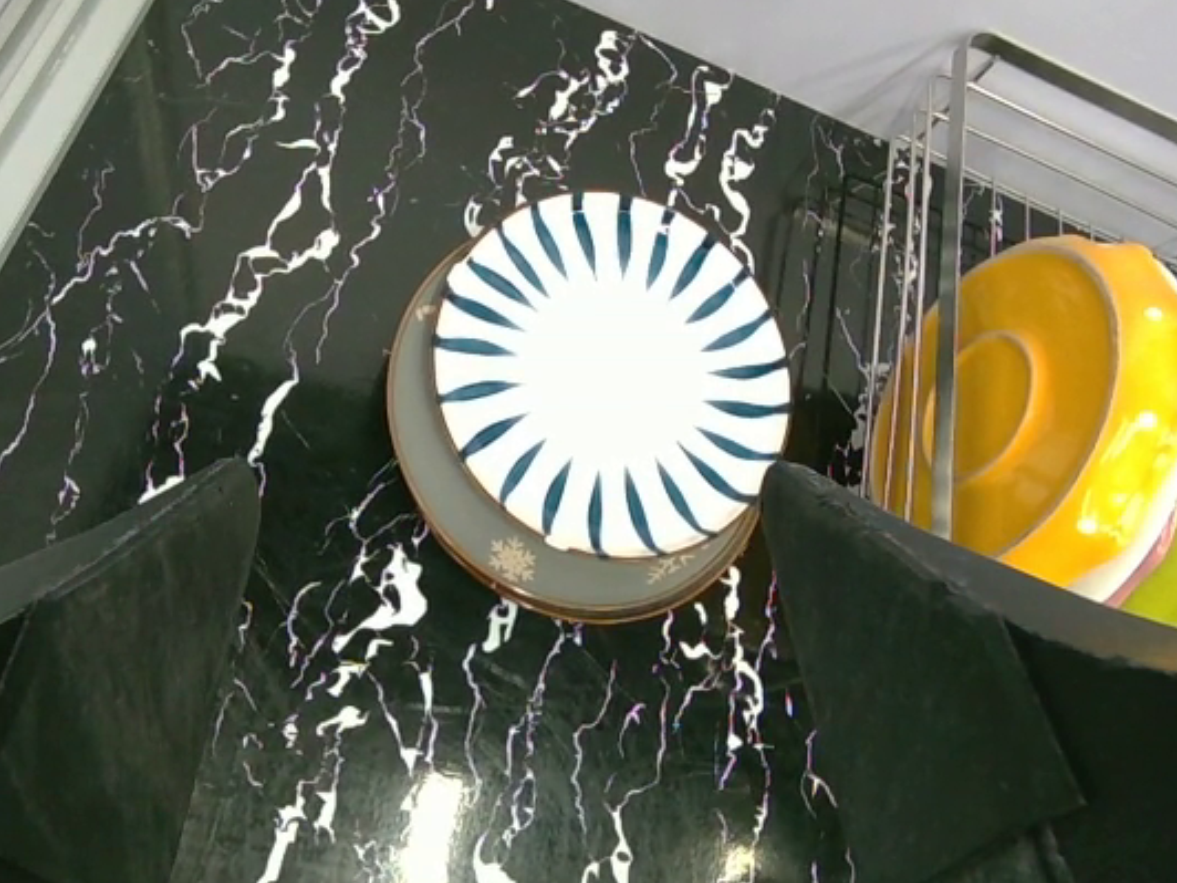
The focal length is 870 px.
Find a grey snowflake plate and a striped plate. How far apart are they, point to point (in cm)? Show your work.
Grey snowflake plate: pixel (571, 585), depth ≈ 42.2 cm
Striped plate: pixel (609, 352), depth ≈ 46.9 cm
Offset across the image ≈ 11.7 cm
Depth offset = 46.9 − 42.2 = 4.7 cm
Total distance = √(offset across the image² + depth offset²) = √(11.7² + 4.7²) = 12.6 cm
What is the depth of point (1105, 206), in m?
0.638
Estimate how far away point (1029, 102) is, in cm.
57.0
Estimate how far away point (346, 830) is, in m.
0.385
